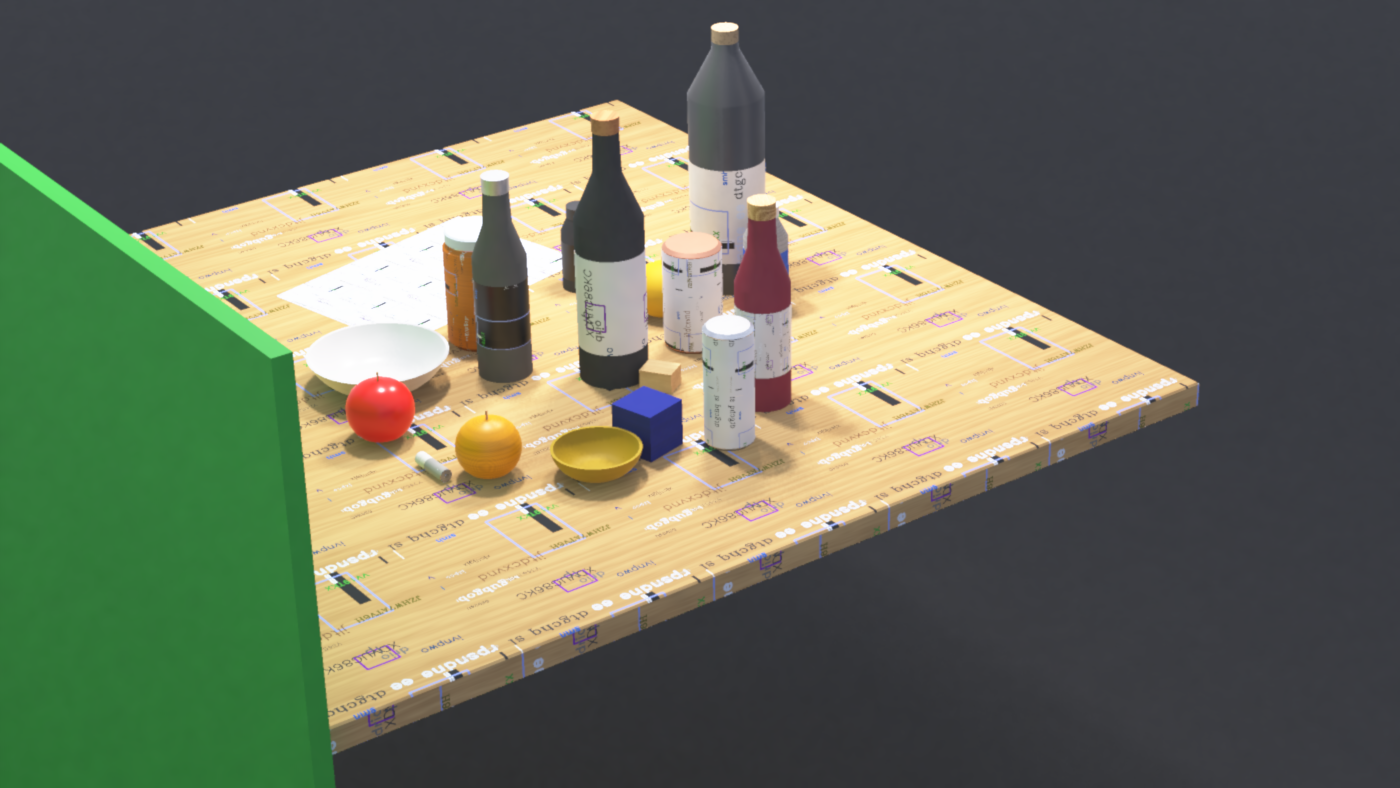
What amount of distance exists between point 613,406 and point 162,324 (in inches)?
23.05

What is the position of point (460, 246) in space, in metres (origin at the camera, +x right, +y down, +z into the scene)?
(-0.261, -0.161, 2.934)

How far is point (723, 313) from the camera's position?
3.071 m

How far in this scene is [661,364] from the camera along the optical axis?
2.906 m

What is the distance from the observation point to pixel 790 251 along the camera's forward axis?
322.1cm

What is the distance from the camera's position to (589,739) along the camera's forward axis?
3731 millimetres

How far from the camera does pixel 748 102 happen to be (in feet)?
9.889

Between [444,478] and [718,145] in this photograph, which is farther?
[718,145]

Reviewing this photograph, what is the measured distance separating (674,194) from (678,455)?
0.691 meters

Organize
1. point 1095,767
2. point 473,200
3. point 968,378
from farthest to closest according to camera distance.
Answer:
1. point 1095,767
2. point 473,200
3. point 968,378

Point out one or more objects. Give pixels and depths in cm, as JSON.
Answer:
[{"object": "bottle", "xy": [725, 147], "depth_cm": 302.9}]

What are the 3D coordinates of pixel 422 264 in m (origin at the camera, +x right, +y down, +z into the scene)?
(-0.331, -0.154, 3.207)

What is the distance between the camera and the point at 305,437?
9.252ft

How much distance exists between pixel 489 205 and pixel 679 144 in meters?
0.727

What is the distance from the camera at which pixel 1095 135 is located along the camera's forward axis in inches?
224.28

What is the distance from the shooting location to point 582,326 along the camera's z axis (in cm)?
289.0

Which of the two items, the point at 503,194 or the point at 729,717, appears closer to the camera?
the point at 503,194

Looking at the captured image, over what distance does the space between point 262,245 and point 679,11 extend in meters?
3.311
